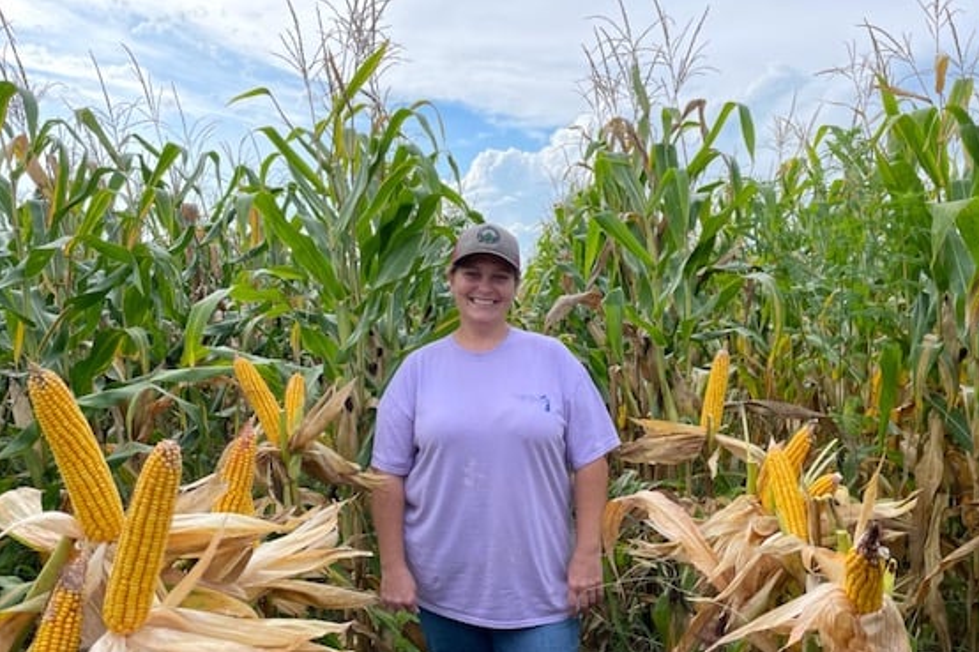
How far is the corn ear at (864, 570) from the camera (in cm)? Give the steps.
Edges: (868, 523), (860, 616)
Actual span: about 20.7 cm
Span in pixels = sqrt((868 - 860)^2 + (616 - 523)^2) = 93 px
Focal length: about 890 px
Depth = focal length * actual span / span in pixels = 890 * 20.7 / 93 = 198.1 cm
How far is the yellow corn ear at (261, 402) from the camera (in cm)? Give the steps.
Edges: (237, 356), (282, 441)
Actual span: about 32.4 cm
Span in pixels = sqrt((282 - 237)^2 + (441 - 356)^2) = 96 px
Depth = focal length * actual span / span in pixels = 890 * 32.4 / 96 = 300.4 cm
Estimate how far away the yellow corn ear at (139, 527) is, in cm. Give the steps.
Edges: (169, 439), (120, 636)
Actual span: about 36.9 cm
Span in pixels = sqrt((169 - 120)^2 + (636 - 439)^2) = 203 px
Depth = focal length * actual span / span in pixels = 890 * 36.9 / 203 = 161.8 cm
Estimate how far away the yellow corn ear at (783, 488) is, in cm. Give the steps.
Edges: (771, 447), (807, 542)
Actual span: about 27.8 cm
Span in pixels = sqrt((807 - 771)^2 + (542 - 447)^2) = 102 px
Depth = focal length * actual span / span in pixels = 890 * 27.8 / 102 = 242.6 cm
